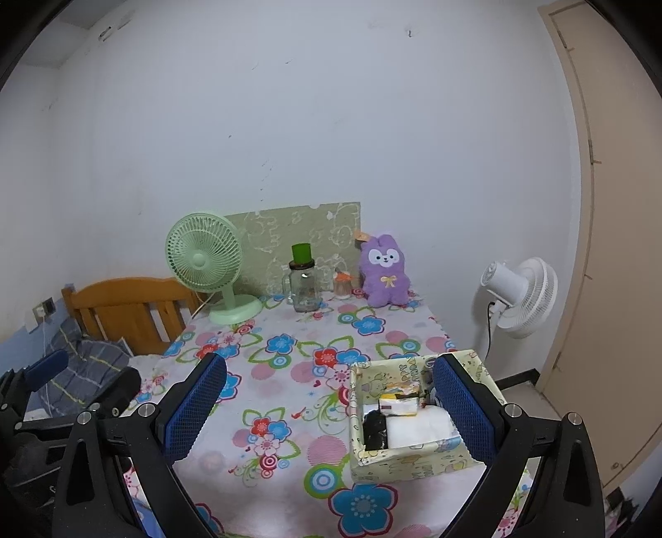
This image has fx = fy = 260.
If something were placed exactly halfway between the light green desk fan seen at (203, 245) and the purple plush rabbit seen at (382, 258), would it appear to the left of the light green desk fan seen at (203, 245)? no
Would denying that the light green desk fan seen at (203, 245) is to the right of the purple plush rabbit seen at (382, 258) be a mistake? no
